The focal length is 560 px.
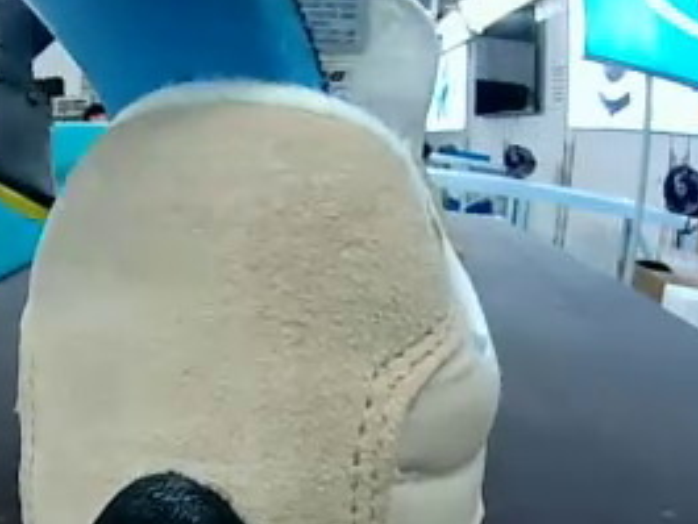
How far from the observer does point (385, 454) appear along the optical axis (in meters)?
0.056

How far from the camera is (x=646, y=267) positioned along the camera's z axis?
202.5 cm

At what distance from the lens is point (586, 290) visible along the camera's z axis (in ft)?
1.787

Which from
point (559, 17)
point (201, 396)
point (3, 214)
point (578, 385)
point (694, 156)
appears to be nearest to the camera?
point (201, 396)

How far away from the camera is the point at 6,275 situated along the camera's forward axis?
42.5cm

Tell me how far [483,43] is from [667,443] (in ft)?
20.438

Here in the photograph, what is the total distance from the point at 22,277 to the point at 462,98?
6035mm

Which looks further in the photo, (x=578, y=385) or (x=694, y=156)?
(x=694, y=156)

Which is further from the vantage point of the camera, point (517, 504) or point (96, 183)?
point (517, 504)

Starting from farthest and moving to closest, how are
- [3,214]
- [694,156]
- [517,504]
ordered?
1. [694,156]
2. [3,214]
3. [517,504]

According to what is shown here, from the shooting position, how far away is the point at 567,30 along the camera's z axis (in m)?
4.730

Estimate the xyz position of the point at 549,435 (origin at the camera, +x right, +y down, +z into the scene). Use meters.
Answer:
(0.095, 0.075, 0.237)

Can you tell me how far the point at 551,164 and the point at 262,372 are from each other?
5.552 m

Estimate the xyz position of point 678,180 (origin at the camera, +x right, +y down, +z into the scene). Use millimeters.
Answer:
(1810, -533, 2665)

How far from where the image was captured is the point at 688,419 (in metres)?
0.268

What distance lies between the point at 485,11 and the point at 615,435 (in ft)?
20.337

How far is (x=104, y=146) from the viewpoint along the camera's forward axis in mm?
59

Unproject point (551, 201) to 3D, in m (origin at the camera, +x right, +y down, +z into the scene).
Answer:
(0.874, -0.288, 2.294)

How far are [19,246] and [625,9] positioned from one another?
1459 millimetres

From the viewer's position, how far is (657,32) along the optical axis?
48.22 inches

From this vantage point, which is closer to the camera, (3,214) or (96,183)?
(96,183)

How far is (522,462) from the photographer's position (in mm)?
212

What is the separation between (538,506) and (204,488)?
16.8 centimetres
